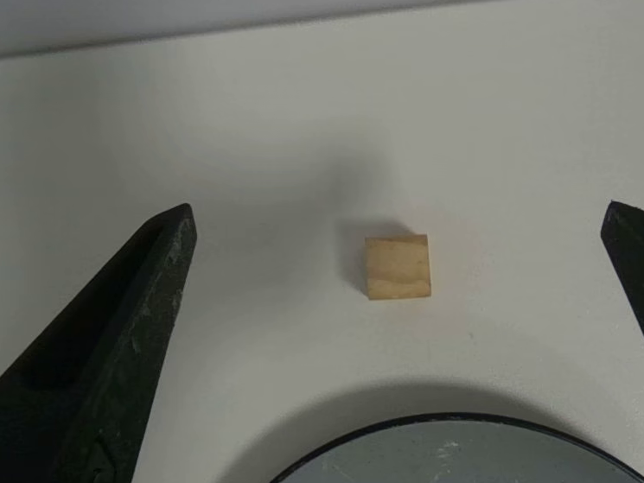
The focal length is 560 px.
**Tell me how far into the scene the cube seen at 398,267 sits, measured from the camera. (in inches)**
Depth: 9.0 in.

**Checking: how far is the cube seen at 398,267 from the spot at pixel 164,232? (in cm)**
Somewhere around 13.5 cm.

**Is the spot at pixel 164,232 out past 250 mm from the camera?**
no

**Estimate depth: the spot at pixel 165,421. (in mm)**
The camera is 264 mm from the spot at pixel 165,421.

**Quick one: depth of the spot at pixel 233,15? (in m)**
Estimated at 0.273 m.

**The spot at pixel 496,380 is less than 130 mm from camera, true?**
no

